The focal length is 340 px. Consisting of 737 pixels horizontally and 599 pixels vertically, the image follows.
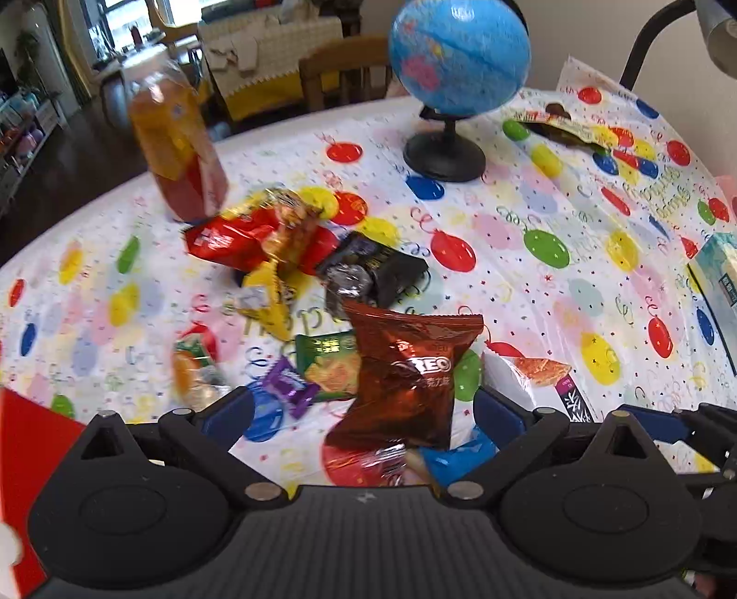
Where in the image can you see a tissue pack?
(719, 281)

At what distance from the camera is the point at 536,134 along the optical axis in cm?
40.9

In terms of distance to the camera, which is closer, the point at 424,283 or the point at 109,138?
the point at 424,283

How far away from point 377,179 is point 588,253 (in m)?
0.237

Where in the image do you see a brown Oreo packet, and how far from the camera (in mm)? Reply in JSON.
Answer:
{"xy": [410, 373], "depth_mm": 191}

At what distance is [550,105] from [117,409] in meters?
0.702

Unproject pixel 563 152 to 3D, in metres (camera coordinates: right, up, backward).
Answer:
(0.275, 0.213, -0.385)

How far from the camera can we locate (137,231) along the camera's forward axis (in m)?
0.327

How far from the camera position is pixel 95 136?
2.061 metres

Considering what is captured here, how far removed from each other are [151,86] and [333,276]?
229mm

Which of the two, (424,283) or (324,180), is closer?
(424,283)

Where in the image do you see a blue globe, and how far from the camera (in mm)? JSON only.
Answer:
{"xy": [456, 69], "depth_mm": 225}

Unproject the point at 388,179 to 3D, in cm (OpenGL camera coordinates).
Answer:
(2.5, 13.4, -34.8)

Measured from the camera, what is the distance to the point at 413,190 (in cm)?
34.1

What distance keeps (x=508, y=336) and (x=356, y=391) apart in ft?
0.422

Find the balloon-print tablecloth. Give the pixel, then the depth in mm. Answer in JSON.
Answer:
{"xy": [544, 286], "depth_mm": 279}

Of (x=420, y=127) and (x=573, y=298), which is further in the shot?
(x=420, y=127)

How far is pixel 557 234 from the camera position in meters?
0.310

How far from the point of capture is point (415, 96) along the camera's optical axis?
28.6 cm

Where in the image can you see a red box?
[32, 443]

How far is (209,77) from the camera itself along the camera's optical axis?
1.406m

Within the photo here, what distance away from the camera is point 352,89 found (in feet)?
5.581
